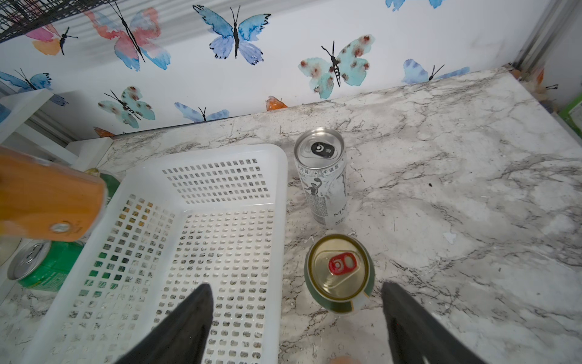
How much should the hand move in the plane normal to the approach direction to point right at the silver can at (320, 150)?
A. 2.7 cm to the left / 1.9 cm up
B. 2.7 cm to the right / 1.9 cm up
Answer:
B
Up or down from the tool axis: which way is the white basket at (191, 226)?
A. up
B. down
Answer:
B
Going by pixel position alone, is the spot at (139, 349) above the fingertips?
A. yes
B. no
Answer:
B
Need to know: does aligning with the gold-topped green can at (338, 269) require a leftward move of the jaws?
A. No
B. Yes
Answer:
A
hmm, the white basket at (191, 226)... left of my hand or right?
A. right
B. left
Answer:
B
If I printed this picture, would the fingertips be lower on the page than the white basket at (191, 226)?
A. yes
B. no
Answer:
A
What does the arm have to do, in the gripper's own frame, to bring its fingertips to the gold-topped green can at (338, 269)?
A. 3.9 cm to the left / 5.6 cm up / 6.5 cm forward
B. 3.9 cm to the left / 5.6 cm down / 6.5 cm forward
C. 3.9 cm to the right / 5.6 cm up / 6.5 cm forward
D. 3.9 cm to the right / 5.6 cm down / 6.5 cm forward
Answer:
D
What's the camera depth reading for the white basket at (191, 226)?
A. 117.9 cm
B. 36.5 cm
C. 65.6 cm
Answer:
B
